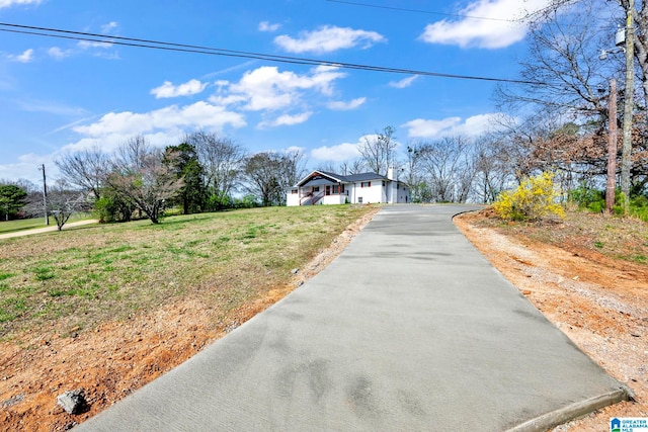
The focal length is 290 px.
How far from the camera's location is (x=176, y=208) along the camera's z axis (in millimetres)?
35438

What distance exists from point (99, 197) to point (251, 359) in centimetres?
3099

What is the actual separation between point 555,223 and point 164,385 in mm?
10758

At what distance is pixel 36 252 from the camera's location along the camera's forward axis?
8578 millimetres

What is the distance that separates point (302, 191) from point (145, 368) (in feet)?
115

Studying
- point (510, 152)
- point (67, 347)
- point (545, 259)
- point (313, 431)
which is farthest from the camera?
point (510, 152)

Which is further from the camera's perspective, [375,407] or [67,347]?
[67,347]

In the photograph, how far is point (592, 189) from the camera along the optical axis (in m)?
12.2

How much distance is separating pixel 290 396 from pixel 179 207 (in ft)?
119

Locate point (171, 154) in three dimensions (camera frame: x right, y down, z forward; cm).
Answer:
(-1680, -681, 3156)

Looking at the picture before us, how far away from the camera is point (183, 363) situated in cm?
238

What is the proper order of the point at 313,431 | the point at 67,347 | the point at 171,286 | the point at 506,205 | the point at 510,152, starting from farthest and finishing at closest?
1. the point at 510,152
2. the point at 506,205
3. the point at 171,286
4. the point at 67,347
5. the point at 313,431

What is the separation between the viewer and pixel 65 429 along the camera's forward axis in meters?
1.81

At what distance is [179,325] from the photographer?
3279 millimetres

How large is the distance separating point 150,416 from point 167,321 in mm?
1751

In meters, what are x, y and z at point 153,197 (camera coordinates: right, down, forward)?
(-9.61, -1.03, 16.12)

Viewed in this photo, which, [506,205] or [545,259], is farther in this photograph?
[506,205]

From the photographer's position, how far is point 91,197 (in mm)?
22922

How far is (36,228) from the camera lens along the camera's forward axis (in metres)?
22.9

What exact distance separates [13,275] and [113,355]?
4.98 meters

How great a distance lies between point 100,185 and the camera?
85.7ft

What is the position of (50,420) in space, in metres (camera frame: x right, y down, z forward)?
(-1.80, 1.34, 1.88)

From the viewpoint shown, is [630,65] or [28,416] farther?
[630,65]
